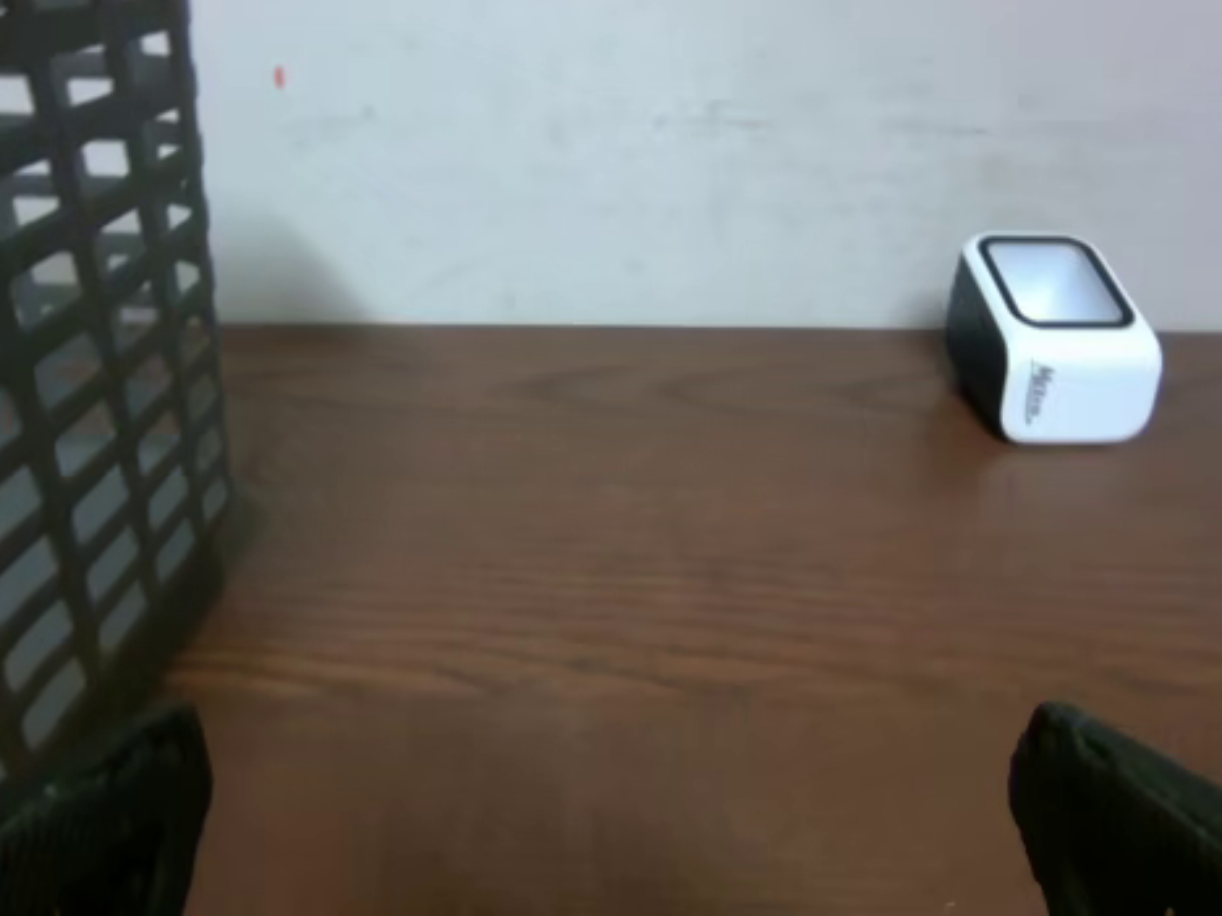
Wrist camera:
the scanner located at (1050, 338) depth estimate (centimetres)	45
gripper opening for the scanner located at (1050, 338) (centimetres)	11
